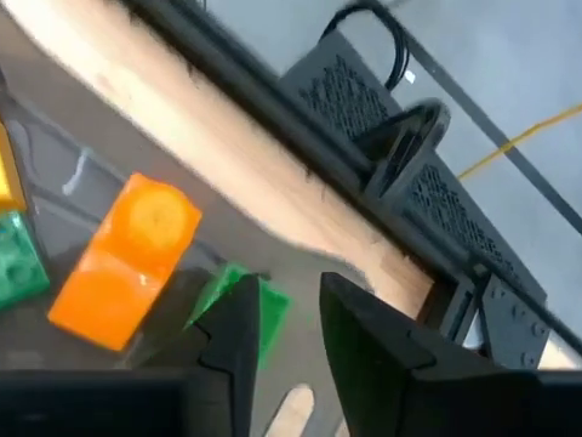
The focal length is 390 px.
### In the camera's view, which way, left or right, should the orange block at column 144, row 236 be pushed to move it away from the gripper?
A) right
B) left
B

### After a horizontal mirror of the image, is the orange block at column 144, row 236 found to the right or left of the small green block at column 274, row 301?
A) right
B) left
A

